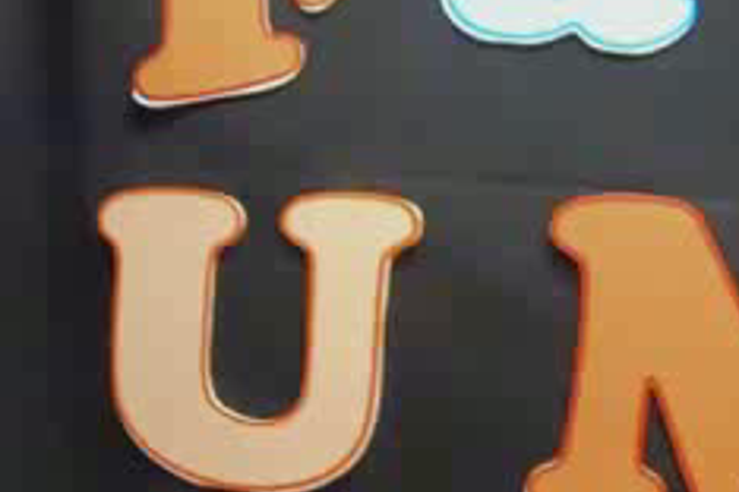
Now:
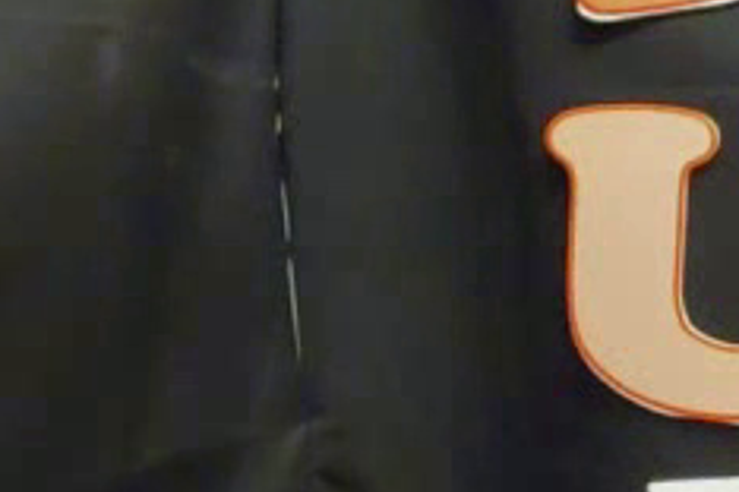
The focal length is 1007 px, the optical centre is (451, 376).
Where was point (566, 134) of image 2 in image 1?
[114, 214]
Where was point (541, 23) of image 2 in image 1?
[107, 106]
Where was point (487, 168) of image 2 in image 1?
[61, 243]
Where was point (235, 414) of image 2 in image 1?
out of view
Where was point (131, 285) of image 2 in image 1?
out of view
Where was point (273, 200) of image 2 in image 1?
out of view
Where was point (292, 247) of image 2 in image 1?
out of view
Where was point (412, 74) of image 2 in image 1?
out of view
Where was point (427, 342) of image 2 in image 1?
out of view
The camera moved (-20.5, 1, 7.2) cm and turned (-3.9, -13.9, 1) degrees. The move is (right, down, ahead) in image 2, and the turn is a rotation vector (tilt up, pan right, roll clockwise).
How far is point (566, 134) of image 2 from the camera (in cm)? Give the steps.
Same point in image 1: (114, 214)
Lens distortion: too large to triangulate
Depth by eye ≈ 87.7 cm
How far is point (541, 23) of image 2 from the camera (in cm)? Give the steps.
Same point in image 1: (107, 106)
Lens distortion: too large to triangulate
Depth by eye ≈ 88.4 cm
